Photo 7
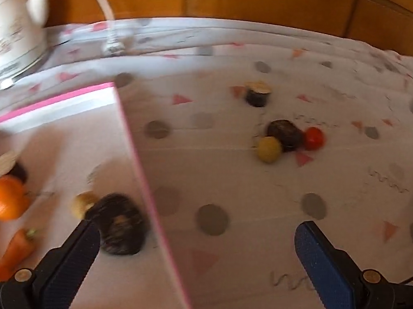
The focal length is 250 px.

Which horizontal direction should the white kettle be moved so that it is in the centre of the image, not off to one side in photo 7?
Right
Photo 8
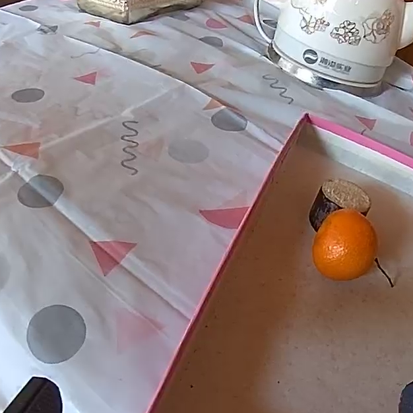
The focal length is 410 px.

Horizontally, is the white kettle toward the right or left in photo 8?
Right
